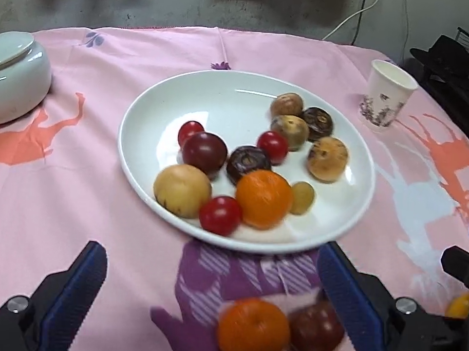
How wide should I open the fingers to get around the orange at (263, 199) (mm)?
44 mm
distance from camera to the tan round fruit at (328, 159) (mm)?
275 mm
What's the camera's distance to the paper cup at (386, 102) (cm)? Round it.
34 cm
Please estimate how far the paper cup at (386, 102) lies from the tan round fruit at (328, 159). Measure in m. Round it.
0.15 m
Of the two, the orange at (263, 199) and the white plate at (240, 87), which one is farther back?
the white plate
